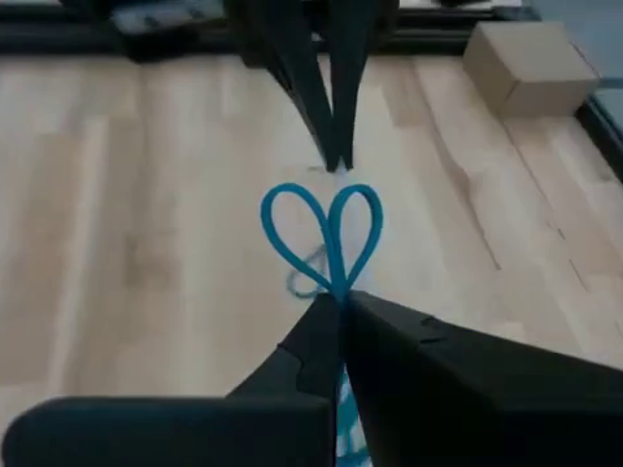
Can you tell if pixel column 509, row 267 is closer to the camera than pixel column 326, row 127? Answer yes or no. no
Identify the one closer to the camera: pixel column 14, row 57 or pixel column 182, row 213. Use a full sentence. Out of pixel column 14, row 57 and pixel column 182, row 213, closest to the camera is pixel column 182, row 213.
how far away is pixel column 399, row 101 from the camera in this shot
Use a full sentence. The image puts pixel column 399, row 101 at a depth of 48.2 cm.
